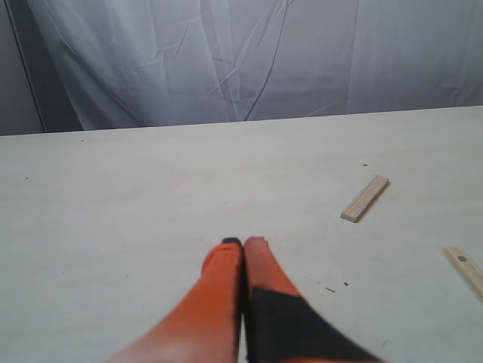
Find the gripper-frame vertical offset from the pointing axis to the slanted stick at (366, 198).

0.137 m down

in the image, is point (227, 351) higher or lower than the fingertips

lower

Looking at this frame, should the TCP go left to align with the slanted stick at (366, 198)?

no

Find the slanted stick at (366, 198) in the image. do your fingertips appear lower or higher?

lower

